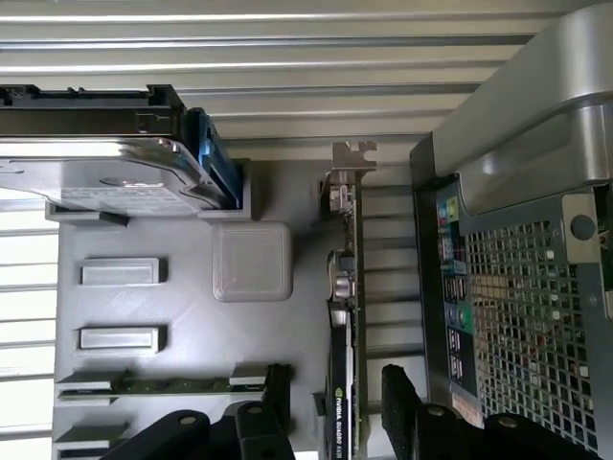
<question>Next: the spot at (201, 13) or the gpu seen at (342, 278), which is closer to the camera?</question>
<answer>The gpu seen at (342, 278) is in front.</answer>
<question>So how far is the spot at (119, 366) from the gpu seen at (342, 278)? (in inches)</question>
<answer>Close to 6.9 in.</answer>
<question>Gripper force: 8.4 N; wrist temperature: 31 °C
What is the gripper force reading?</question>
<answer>8.4 N</answer>
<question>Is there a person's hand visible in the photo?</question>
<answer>No, there is no person's hand in view.</answer>
<question>Report the depth value at the spot at (572, 312). (in inches)</question>
<answer>It's roughly 5.7 in from the lens.</answer>
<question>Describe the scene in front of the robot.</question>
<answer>A grey board with slots and raised blocks sits on a ridged, shiny surface, holding several computer parts. A hard drive is at the upper left and a graphics card stands upright near the middle, while a silver and black computer case with a mesh panel is on the right. Black gripper fingers reach in from the bottom.</answer>
